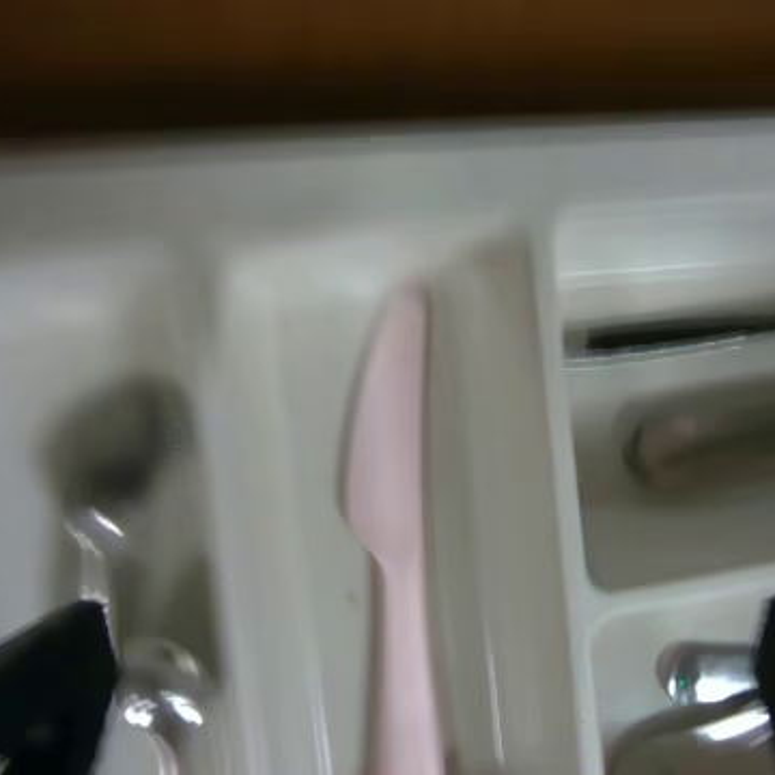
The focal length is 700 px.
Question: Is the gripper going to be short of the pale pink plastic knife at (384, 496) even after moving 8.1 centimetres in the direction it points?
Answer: yes

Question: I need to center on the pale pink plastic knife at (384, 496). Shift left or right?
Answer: Left, that's it.

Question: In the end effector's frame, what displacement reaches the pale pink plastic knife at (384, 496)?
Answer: It's 1.7 centimetres left, 5.0 centimetres down and 10.6 centimetres forward.

